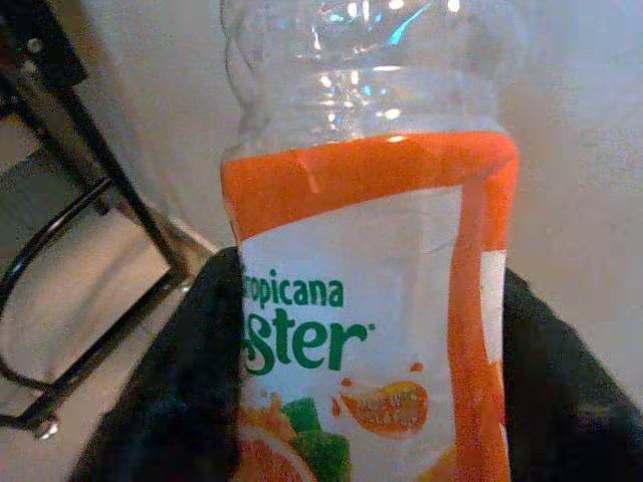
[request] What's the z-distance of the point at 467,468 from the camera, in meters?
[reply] 0.065 m
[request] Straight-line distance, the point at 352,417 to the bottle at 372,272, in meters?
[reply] 0.023 m
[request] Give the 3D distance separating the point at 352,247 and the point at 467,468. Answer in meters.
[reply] 0.040 m
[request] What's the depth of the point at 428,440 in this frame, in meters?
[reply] 0.063 m
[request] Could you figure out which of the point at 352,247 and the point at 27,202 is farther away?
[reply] The point at 27,202
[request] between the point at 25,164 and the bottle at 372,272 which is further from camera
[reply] The point at 25,164
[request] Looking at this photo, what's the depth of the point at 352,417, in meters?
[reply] 0.063 m
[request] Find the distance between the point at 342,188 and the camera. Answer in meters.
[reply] 0.059 m
